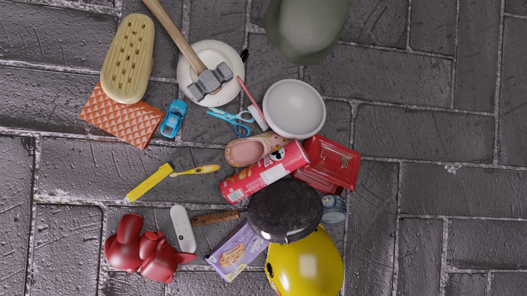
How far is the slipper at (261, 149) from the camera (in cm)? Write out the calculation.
Opposite edges: (224, 156), (293, 139)
Real span across the view ≈ 19.0 cm
Span in pixels = sqrt((293 - 224)^2 + (156 - 139)^2) = 71 px
Focal length ≈ 380 px
Distance from the camera = focal length * real span / span in pixels = 380 * 19.0 / 71 = 101.7 cm
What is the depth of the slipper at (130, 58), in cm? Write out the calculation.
Opposite edges: (142, 14), (117, 102)
Real span across the view ≈ 23.2 cm
Span in pixels = sqrt((142 - 117)^2 + (102 - 14)^2) = 91 px
Distance from the camera = focal length * real span / span in pixels = 380 * 23.2 / 91 = 96.9 cm
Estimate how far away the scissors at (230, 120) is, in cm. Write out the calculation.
Opposite edges: (208, 107), (248, 136)
Real span across the view ≈ 13.4 cm
Span in pixels = sqrt((248 - 208)^2 + (136 - 107)^2) = 49 px
Distance from the camera = focal length * real span / span in pixels = 380 * 13.4 / 49 = 103.9 cm
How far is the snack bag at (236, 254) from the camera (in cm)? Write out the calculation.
Opposite edges: (215, 271), (255, 234)
Real span across the view ≈ 14.6 cm
Span in pixels = sqrt((255 - 215)^2 + (271 - 234)^2) = 54 px
Distance from the camera = focal length * real span / span in pixels = 380 * 14.6 / 54 = 102.7 cm
